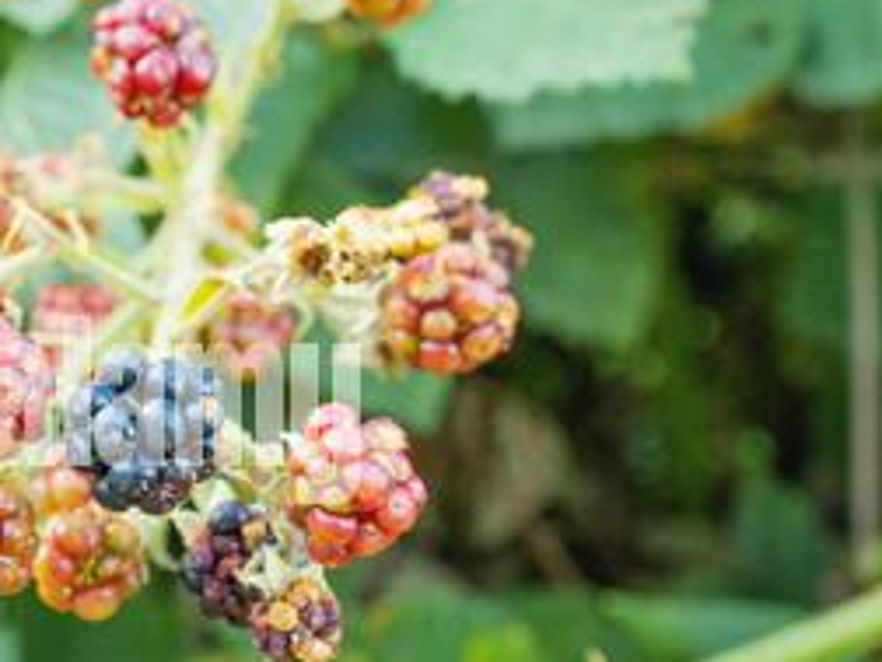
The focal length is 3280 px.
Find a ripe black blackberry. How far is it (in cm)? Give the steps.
Position in the image: (145, 432)
Edges: (103, 506), (187, 362)
Span in pixels = √((187 - 103)² + (506 - 362)²) = 167 px
Real span ≈ 1.8 cm
Distance = focal length · real span / span in pixels = 3280 · 1.8 / 167 = 35.4 cm
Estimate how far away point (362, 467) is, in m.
0.355
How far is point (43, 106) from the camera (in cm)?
49.5
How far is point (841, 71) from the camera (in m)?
0.549
